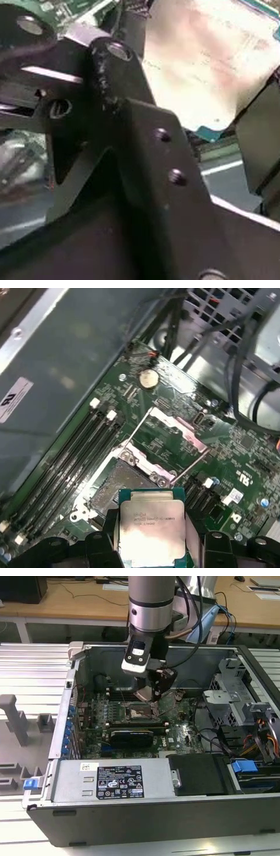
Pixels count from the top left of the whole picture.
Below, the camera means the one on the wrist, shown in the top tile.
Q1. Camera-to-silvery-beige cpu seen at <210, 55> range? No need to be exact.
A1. 141mm

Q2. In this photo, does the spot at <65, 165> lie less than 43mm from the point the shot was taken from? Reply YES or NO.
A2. NO

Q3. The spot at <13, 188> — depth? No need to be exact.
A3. 339mm

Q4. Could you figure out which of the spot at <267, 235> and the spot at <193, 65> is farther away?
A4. The spot at <193, 65>

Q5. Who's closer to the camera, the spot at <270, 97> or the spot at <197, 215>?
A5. The spot at <197, 215>

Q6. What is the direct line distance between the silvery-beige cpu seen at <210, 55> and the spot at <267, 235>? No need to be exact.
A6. 66mm

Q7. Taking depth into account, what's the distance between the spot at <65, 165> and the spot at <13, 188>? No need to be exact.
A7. 243mm

